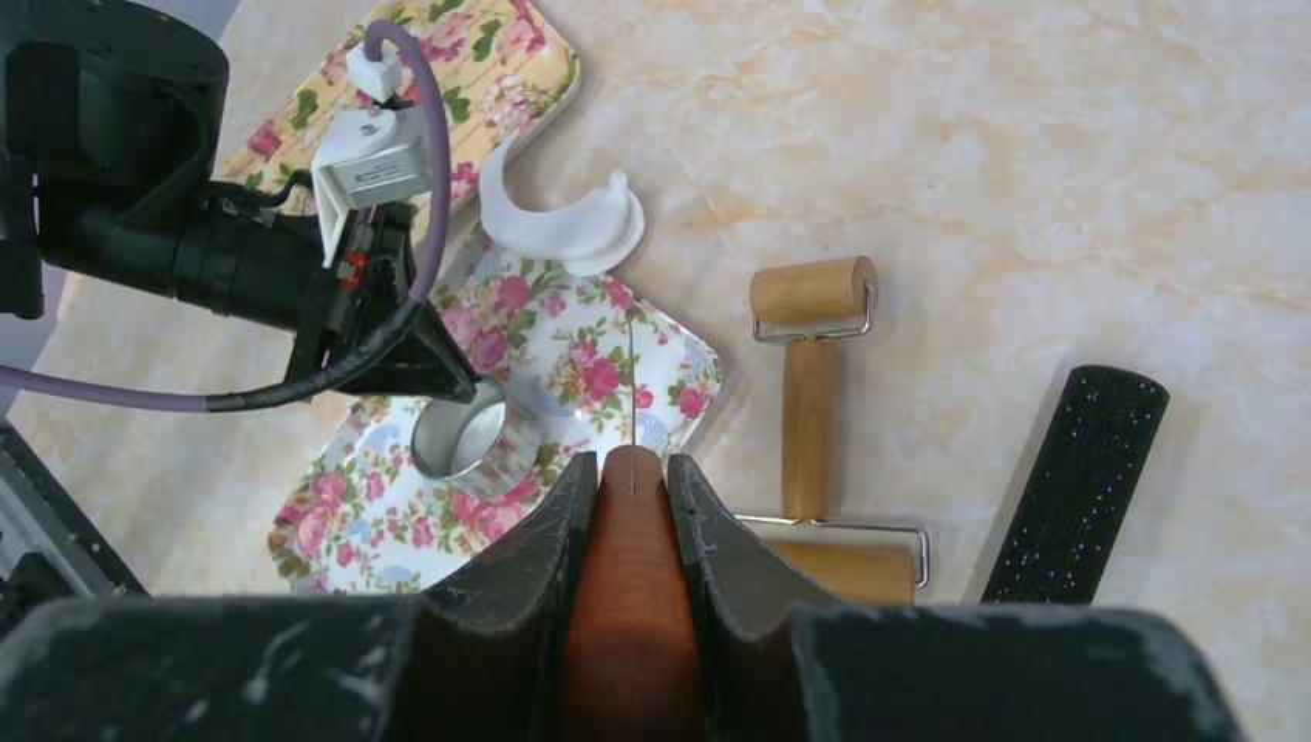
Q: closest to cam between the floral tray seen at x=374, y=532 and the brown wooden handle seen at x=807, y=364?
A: The brown wooden handle.
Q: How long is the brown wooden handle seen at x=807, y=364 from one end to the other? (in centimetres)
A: Around 8.8 cm.
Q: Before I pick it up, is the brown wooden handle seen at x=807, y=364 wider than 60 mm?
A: No.
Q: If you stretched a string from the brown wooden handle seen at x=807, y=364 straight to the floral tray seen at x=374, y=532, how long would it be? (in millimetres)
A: Around 309 mm.
